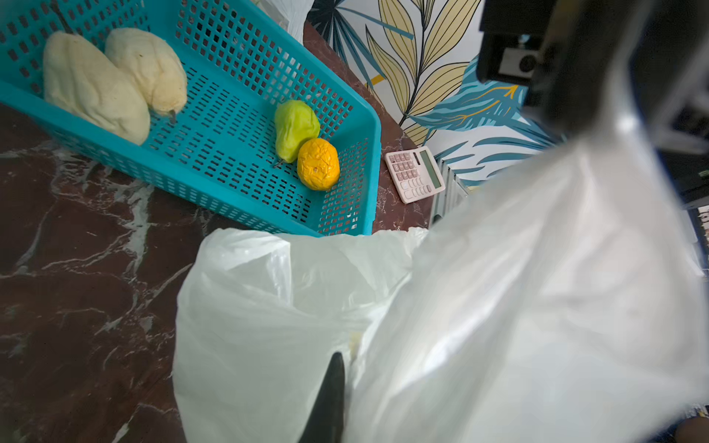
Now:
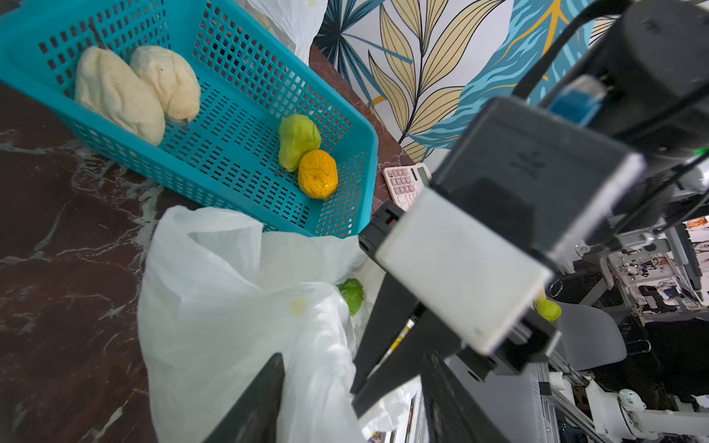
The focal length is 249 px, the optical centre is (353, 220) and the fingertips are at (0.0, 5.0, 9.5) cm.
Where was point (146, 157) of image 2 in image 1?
[134, 162]
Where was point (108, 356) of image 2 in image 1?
[108, 372]
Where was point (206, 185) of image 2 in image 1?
[201, 187]
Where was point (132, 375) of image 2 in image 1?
[135, 389]
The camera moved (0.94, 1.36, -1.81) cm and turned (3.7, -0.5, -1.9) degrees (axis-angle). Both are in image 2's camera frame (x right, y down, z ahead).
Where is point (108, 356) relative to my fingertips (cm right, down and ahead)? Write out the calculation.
In image 1: (108, 372)
Lens distortion: small
With the camera's turn undone = (108, 372) rotated by (-3.7, 0.5, 1.9) degrees = (97, 385)
Disparity in y = 385 - 356 = 29 px
Pixels from centre = 385 - 220 = 165 px
Depth = (focal length * move down - pixels from centre * move ahead) / disparity = (249 * 1.36 - 165 * (-1.81)) / 29 = (338.64 - (-298.65)) / 29 = 637.29 / 29 = 22.0 cm
Right of the camera: about -21.8 cm
Down from the camera: about 11.3 cm
Offset = (right, down, depth) - fingertips = (-21.8, 11.3, 22.0) - (0.0, 5.0, 9.5) = (-21.8, 6.3, 12.5) cm
Between the fingers? no
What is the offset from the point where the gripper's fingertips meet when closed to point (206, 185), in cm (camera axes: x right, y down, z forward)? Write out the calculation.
In image 1: (201, 187)
Lens distortion: small
With the camera's turn undone = (201, 187) rotated by (-3.7, 0.5, 1.9) degrees = (206, 198)
Disparity in y = 198 - 185 = 13 px
Pixels from centre = 198 - 220 = -22 px
Depth = (focal length * move down - pixels from centre * move ahead) / disparity = (249 * 1.36 - (-22) * (-1.81)) / 13 = (338.64 - 39.82) / 13 = 298.82 / 13 = 23.0 cm
Right of the camera = (x - centre x) * depth / focal length = (206 - 353) * 23.0 / 249 = -13.6 cm
Down from the camera = (y - centre y) * depth / focal length = (185 - 220) * 23.0 / 249 = -3.2 cm
Offset = (right, down, depth) - fingertips = (-13.6, -3.2, 23.0) - (0.0, 5.0, 9.5) = (-13.6, -8.2, 13.5) cm
Between the fingers? no
